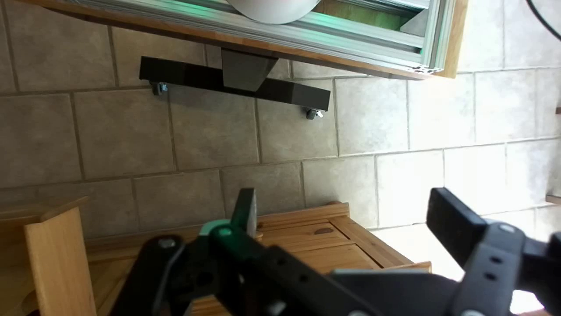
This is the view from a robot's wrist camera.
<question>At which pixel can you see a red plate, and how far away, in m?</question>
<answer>There isn't a red plate in this view.</answer>
<question>Can you see the tiled floor? Yes or no?</question>
<answer>Yes</answer>
